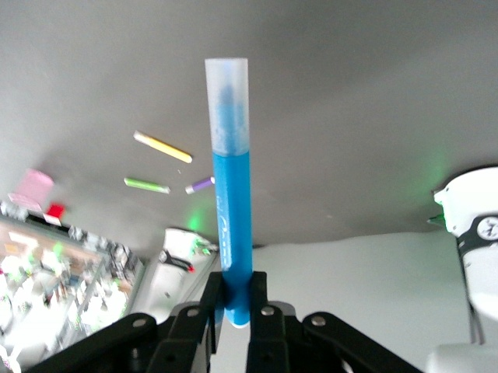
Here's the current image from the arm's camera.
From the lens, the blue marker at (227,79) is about 11.1 centimeters away.
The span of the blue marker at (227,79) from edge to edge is 1.5 centimeters.
